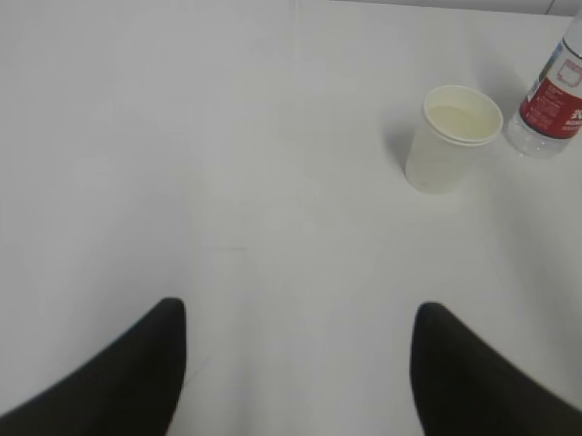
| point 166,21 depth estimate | 59.4cm |
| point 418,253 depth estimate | 41.9cm |
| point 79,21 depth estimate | 57.3cm |
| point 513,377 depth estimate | 8.7cm |
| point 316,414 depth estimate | 33.1cm |
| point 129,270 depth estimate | 38.1cm |
